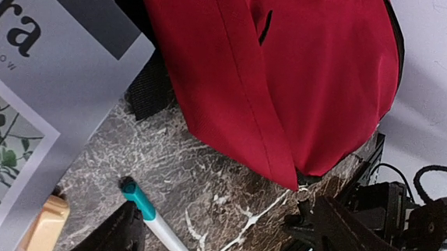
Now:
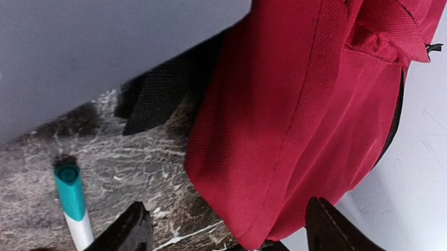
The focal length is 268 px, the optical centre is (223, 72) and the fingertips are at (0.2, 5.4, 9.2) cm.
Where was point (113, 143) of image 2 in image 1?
[150, 157]
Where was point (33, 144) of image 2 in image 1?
[100, 178]
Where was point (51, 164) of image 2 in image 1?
[118, 187]
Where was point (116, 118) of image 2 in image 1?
[141, 140]
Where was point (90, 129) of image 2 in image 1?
[130, 154]
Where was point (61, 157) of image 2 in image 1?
[122, 180]
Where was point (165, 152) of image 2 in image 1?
[190, 149]
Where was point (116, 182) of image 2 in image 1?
[168, 184]
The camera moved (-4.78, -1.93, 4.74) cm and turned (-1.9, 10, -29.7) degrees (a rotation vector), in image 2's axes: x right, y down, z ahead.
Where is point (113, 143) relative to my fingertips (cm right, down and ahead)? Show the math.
Same point in image 1: (150, 157)
Lens distortion: large, but it has little effect on this depth
With the camera's turn undone = (150, 157) rotated by (1.9, -10, 29.7) degrees = (66, 91)
Shift in y = 91 − 143 = -52 px
Pixels from centre = 91 − 72 = 19 px
Depth = (focal length × move down − pixels from centre × move ahead) ÷ shift = (268 × (-1.93) − 19 × 4.74) ÷ (-52) = (-517.24 − 90.06) ÷ (-52) = -607.3 ÷ (-52) = 11.7 cm
Right of the camera ≈ -5.3 cm
Down from the camera ≈ 3.4 cm
From the fingertips = (right, down, depth) − fingertips = (-5.3, 3.4, 11.7) − (0.2, 5.4, 9.2) = (-5.5, -2.0, 2.5) cm
Between the fingers? no
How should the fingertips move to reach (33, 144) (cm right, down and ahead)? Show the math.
Same point in image 1: (100, 178)
Lens distortion: too large to triangulate
Depth ≈ 8.3 cm
Right of the camera ≈ -7.4 cm
Down from the camera ≈ 2.8 cm
From the fingertips = (right, down, depth) − fingertips = (-7.4, 2.8, 8.3) − (0.2, 5.4, 9.2) = (-7.6, -2.6, -0.9) cm
Between the fingers? no
